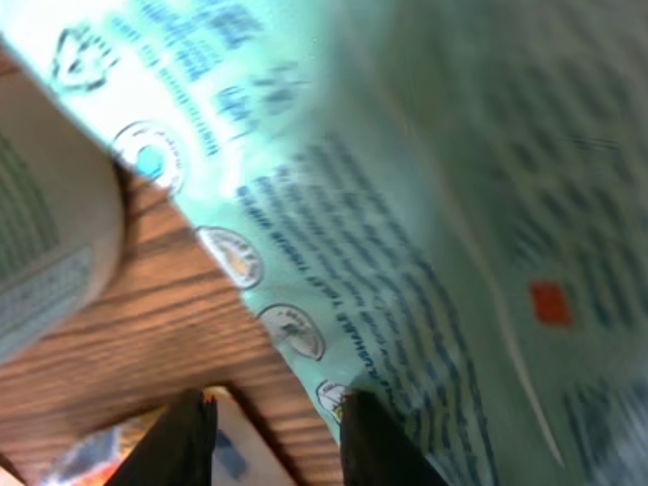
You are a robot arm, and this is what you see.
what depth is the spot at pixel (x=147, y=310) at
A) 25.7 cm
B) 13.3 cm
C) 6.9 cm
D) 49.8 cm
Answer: B)
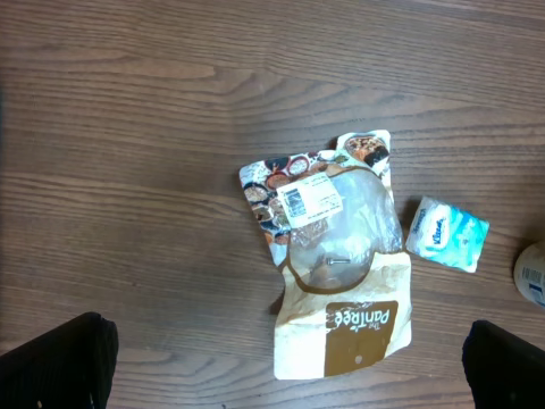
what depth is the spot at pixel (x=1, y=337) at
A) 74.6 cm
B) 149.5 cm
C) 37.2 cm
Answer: C)
